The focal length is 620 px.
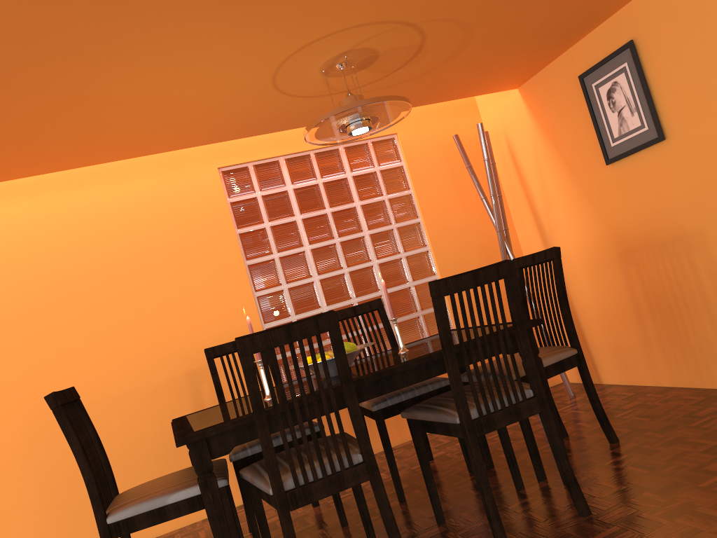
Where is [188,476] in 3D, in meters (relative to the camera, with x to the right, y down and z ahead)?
(-0.55, 0.67, 2.00)

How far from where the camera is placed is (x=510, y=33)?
262 cm

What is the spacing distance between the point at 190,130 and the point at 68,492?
1.77 meters

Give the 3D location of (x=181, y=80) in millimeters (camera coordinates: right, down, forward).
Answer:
(-613, -655, 2155)

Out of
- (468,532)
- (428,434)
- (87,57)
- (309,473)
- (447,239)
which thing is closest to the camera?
(309,473)

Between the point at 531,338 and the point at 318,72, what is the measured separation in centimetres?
129

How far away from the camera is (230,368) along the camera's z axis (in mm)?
2716

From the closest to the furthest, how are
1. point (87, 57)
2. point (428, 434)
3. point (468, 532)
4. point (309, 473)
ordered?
point (309, 473), point (87, 57), point (468, 532), point (428, 434)

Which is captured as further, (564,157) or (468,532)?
(564,157)

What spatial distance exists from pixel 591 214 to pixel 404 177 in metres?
1.08

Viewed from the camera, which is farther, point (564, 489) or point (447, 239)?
point (447, 239)

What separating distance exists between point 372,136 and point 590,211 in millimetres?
1289

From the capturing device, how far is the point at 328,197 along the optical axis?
11.5ft

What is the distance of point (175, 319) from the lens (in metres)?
3.15

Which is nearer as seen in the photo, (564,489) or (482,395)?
(482,395)

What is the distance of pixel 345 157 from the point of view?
3592mm

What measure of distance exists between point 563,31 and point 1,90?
2.26 metres

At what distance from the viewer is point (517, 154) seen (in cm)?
364

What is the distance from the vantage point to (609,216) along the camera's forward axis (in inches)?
121

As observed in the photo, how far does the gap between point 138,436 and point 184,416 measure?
0.83 meters

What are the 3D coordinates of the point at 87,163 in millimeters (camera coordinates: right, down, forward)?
(-1176, -458, 2698)

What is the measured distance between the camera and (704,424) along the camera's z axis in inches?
92.2

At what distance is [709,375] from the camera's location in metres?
2.76
